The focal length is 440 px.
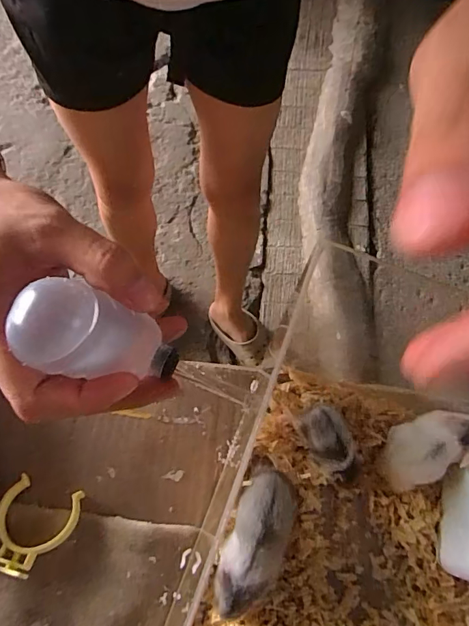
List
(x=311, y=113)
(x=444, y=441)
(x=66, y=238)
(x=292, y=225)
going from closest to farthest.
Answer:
1. (x=66, y=238)
2. (x=444, y=441)
3. (x=292, y=225)
4. (x=311, y=113)

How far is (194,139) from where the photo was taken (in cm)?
133.5

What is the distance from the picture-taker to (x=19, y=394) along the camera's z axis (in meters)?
0.187

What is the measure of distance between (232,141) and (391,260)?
76.3 cm

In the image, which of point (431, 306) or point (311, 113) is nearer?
point (431, 306)

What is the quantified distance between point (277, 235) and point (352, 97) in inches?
21.69

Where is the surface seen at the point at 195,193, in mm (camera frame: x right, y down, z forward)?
(-114, -348, 1271)

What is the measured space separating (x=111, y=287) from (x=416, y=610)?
0.806 ft

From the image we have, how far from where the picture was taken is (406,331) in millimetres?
1153

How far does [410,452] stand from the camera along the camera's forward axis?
0.813 ft

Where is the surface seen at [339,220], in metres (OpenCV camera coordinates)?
(0.297, -0.262, 1.240)

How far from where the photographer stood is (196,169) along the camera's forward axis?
4.274 feet

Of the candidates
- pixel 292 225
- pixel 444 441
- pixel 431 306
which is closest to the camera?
pixel 444 441

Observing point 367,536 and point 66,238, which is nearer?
point 66,238

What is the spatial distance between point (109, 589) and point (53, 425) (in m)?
0.100

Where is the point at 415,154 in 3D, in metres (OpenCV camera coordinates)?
(0.039, -0.034, 0.095)

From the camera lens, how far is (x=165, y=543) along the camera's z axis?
0.837ft

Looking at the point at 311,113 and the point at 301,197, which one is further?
the point at 311,113

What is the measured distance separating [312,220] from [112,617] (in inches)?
43.69

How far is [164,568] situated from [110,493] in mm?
53

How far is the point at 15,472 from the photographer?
0.266 meters

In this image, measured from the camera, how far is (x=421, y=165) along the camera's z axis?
0.299 feet

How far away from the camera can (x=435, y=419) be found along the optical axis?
25.2 cm
